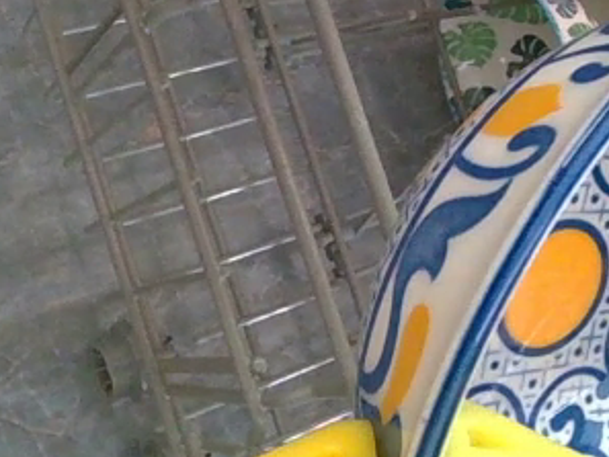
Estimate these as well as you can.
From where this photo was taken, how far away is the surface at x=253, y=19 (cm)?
Approx. 44.1 centimetres.
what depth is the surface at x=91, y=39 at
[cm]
Approx. 39.7 centimetres.
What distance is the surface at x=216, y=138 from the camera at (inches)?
Approx. 16.6 inches.
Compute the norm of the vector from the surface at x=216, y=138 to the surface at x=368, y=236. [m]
Approx. 0.102 metres.
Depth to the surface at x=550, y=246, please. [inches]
Approx. 5.2 inches.
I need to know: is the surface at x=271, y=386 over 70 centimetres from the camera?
Nope.
